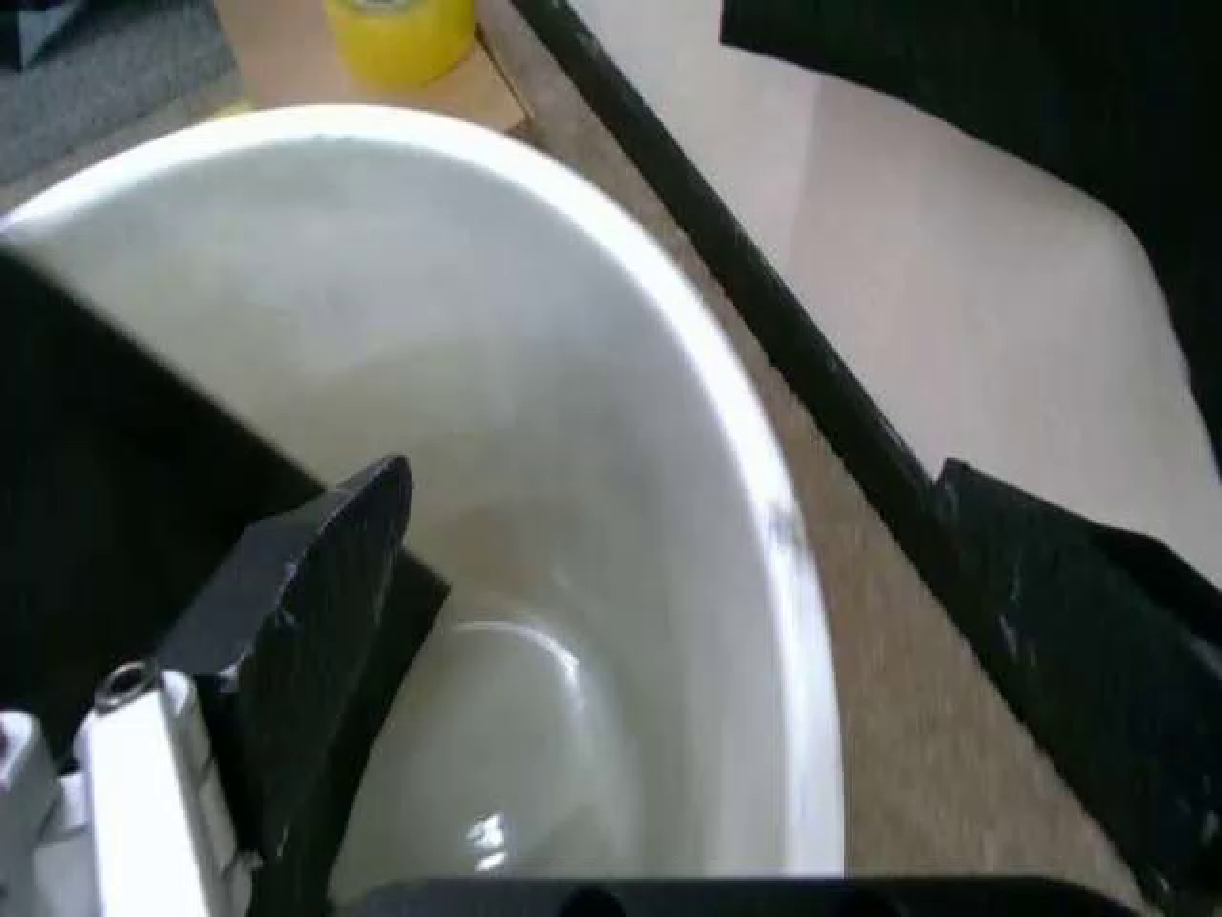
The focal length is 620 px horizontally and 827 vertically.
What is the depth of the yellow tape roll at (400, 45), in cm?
48.8
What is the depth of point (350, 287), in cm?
20.3
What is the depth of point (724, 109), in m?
0.412
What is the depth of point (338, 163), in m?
0.180
